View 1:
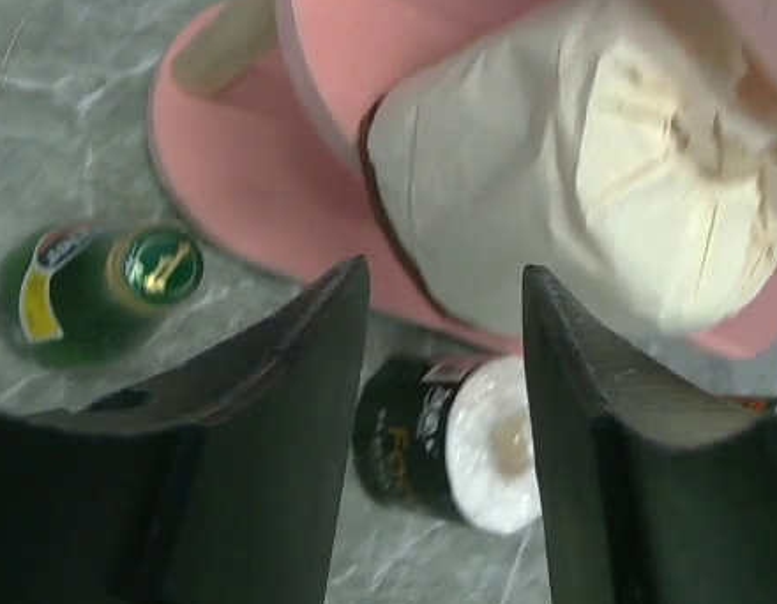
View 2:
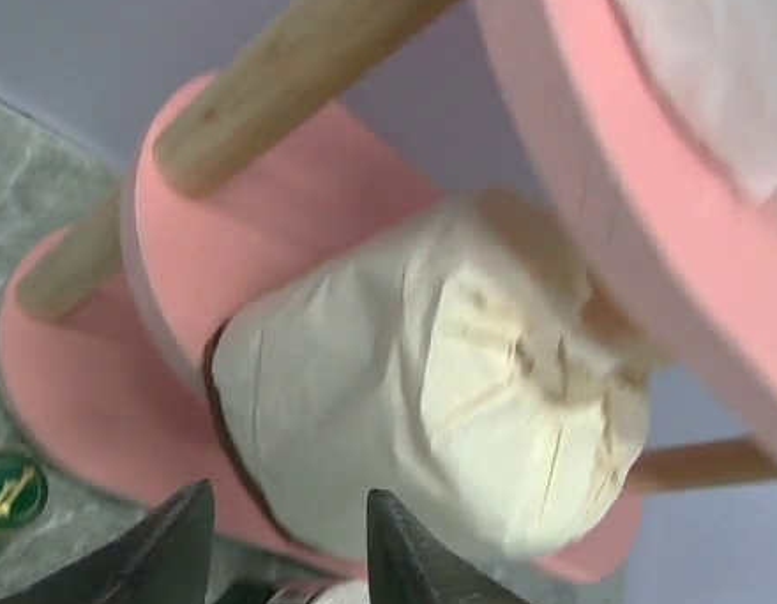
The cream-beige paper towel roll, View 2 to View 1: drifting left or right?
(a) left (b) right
(b)
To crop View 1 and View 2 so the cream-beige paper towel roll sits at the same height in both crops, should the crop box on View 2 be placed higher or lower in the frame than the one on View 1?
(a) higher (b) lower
(b)
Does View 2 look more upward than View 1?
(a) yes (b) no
(a)
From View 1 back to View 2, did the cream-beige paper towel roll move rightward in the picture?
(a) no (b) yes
(a)
